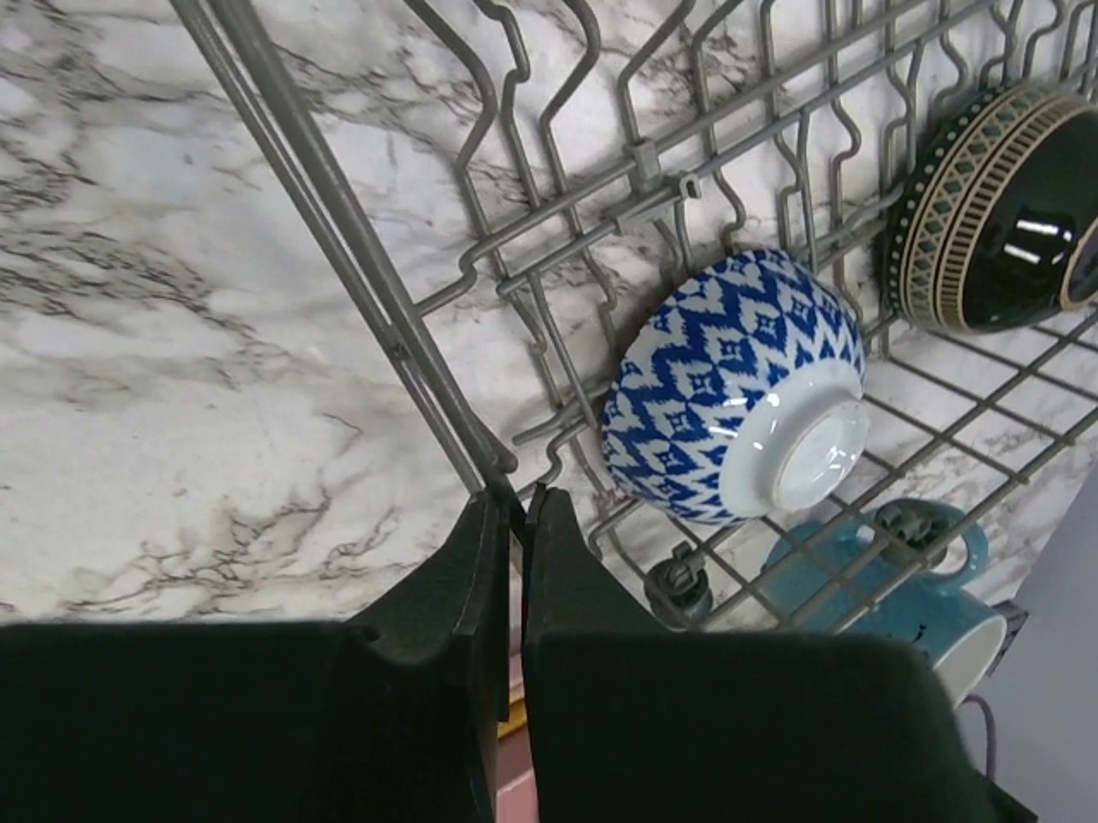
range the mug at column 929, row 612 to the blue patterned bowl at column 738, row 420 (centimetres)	17.3
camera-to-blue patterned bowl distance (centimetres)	22.7
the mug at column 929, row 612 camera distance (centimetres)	31.7
